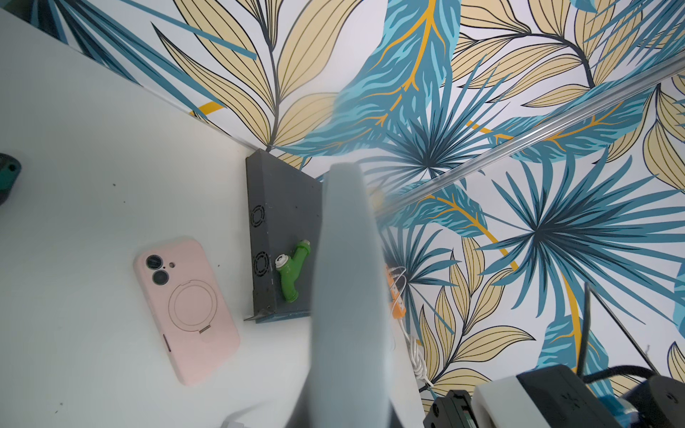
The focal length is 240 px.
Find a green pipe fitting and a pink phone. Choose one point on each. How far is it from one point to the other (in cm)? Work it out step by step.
Green pipe fitting: at (289, 265), depth ≈ 36.9 cm
Pink phone: at (174, 274), depth ≈ 28.6 cm
Gap across the image ≈ 11.9 cm
Depth gap = 36.9 - 28.6 = 8.3 cm
Straight-line distance = √(gap across the image² + depth gap²) = √(11.9² + 8.3²) = 14.5 cm
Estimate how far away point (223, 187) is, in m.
0.406
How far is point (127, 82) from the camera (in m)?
0.338
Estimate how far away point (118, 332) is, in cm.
23.5
